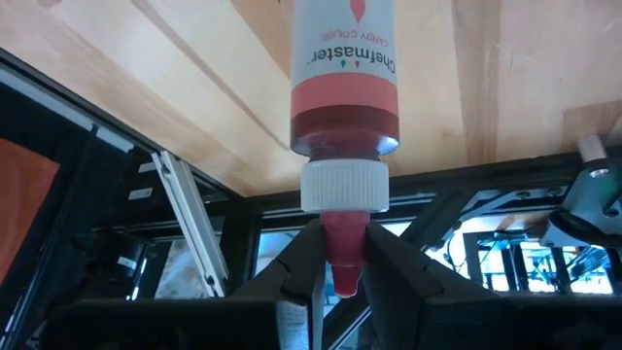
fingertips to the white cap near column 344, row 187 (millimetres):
25
